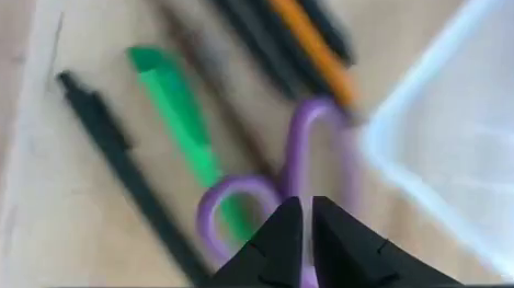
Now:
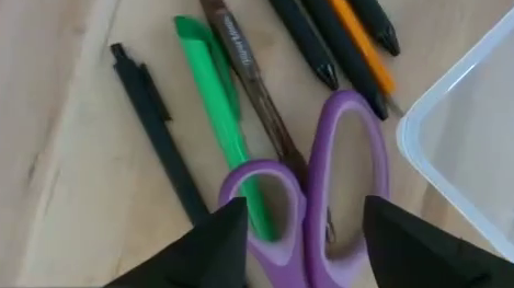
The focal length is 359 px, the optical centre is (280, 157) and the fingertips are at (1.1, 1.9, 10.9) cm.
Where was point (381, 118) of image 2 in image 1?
[348, 125]
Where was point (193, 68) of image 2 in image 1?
[153, 95]
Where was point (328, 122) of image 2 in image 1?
[298, 132]
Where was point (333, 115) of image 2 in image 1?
[302, 125]
